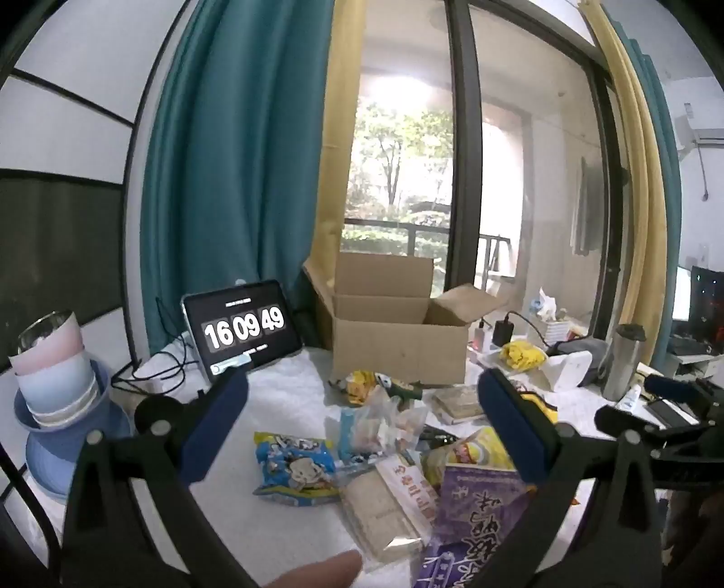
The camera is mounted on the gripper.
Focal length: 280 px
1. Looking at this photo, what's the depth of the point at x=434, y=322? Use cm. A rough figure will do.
72 centimeters
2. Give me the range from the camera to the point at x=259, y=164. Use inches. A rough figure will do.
21 inches
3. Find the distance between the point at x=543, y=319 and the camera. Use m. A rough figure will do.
0.62 meters
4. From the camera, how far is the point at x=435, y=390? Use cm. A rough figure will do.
48 centimeters
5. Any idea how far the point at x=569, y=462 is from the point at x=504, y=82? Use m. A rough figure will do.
1.11 meters
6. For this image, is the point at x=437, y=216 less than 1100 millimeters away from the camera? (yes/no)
yes
